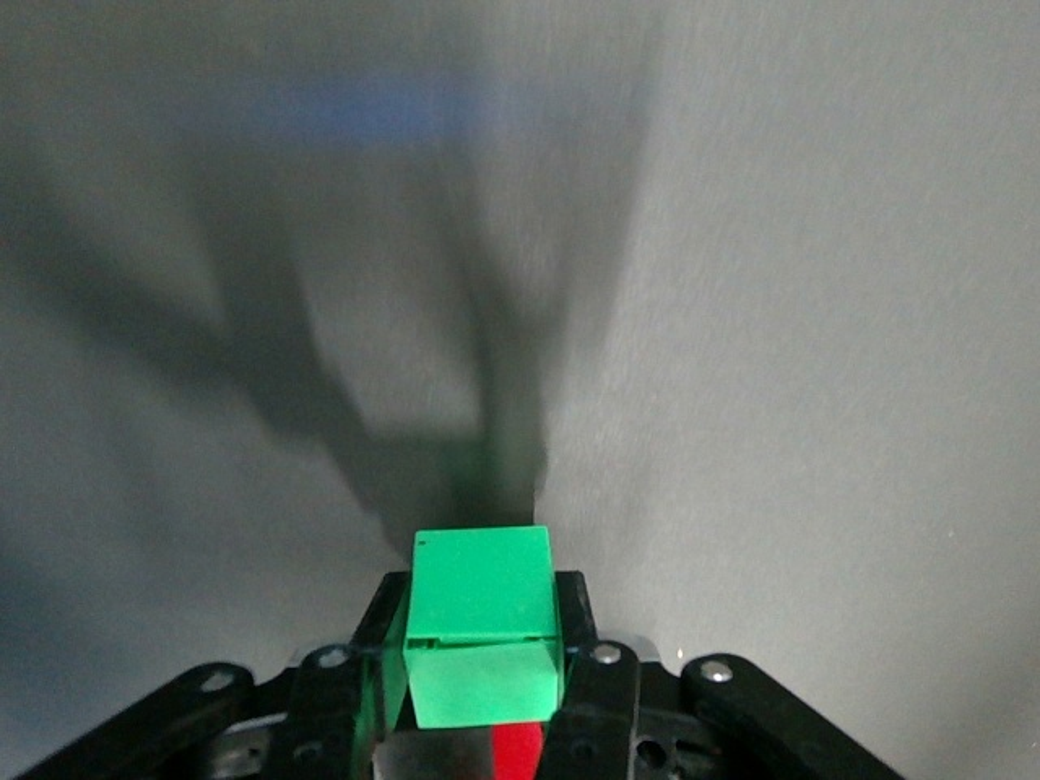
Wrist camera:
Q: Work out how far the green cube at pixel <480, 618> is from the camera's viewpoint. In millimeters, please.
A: The depth is 139 millimeters.
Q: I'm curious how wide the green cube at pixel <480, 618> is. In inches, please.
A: 1.3 inches
